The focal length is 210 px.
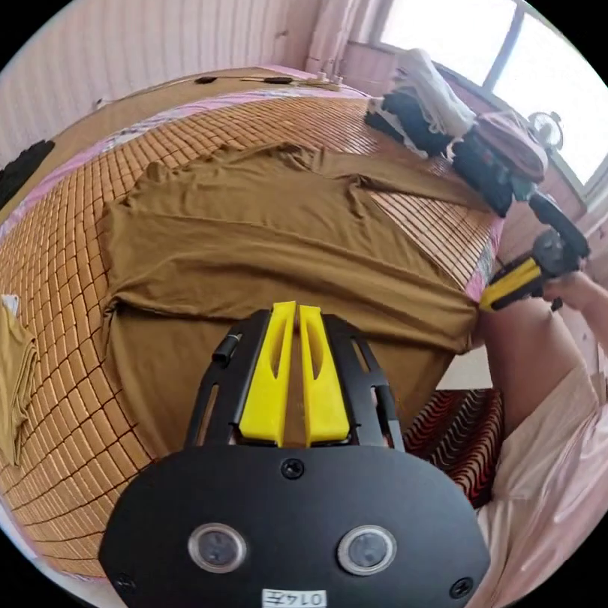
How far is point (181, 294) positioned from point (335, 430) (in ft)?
0.726

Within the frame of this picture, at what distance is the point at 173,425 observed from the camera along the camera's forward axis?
16.2 cm

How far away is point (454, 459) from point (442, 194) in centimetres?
56.5

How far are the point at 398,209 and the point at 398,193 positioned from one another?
5.8 centimetres

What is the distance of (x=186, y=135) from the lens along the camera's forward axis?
14.59 inches

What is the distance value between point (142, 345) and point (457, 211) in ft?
2.151

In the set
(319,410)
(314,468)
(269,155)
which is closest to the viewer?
(314,468)

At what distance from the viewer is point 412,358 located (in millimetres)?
234

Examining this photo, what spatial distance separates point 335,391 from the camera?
0.241 ft

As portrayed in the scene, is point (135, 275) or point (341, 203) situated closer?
point (135, 275)

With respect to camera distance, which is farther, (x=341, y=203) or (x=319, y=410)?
(x=341, y=203)

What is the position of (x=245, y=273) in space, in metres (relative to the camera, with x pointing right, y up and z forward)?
(-0.069, 0.036, 0.242)

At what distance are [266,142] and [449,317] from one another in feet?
1.634

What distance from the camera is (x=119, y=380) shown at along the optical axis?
0.545 feet

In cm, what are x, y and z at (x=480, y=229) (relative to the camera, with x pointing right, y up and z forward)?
(44.7, 18.8, 40.4)

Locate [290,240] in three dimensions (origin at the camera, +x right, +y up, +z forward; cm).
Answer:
(-1.7, 8.4, 27.2)

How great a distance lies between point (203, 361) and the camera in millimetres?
195

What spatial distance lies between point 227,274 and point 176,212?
151 mm

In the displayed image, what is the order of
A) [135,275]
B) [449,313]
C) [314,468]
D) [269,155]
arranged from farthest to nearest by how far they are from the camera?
[269,155] > [449,313] > [135,275] > [314,468]

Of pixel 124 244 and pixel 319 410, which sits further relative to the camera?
pixel 124 244

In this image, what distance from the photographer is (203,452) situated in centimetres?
4.6

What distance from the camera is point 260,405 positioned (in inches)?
2.65

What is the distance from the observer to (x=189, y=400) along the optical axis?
17.7 centimetres
